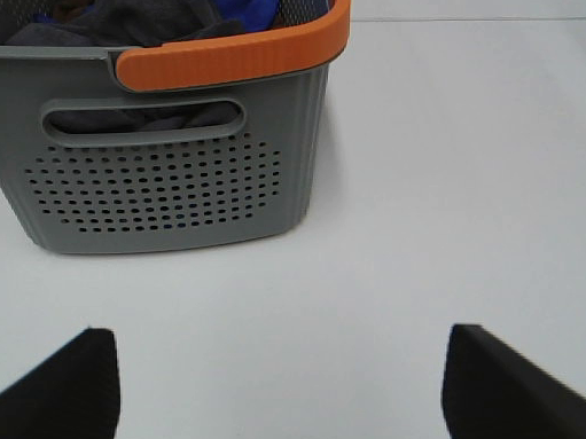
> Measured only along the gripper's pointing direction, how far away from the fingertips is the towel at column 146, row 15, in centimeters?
39.4 cm
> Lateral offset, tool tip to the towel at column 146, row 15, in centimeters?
Left: 10.4 cm
